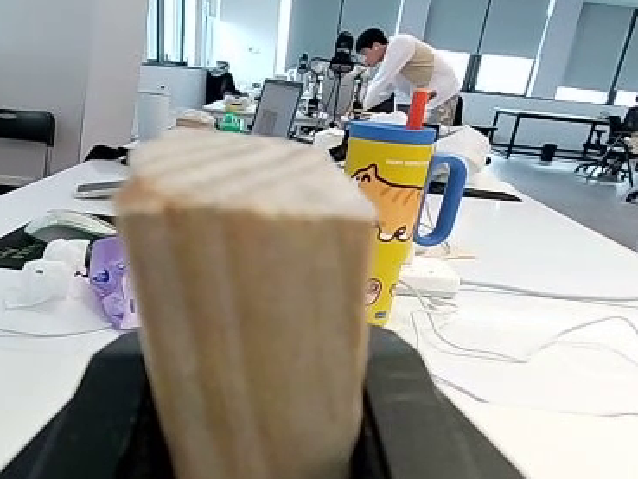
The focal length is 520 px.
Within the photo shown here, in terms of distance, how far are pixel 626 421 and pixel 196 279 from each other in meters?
0.503

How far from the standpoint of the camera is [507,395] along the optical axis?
47.1 cm

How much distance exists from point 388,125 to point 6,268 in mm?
466

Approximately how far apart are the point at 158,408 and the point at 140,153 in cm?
3.1

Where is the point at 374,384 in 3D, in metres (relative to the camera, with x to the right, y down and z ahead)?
(0.007, 0.018, 0.064)

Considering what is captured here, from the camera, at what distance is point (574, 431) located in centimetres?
43.0

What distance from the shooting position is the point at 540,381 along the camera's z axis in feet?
1.658

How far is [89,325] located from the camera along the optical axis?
1.595ft

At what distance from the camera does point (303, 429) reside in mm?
60

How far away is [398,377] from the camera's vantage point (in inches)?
2.60

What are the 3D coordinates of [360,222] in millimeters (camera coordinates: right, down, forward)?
(4, -2, 56)

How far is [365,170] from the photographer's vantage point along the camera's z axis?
0.529 m

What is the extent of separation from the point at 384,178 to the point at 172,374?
479 millimetres

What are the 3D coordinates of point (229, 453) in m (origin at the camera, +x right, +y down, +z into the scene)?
(-0.011, 0.026, 0.060)

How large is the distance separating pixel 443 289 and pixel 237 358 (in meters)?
0.646

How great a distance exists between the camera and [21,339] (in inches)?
17.39

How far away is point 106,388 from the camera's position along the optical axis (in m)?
0.061
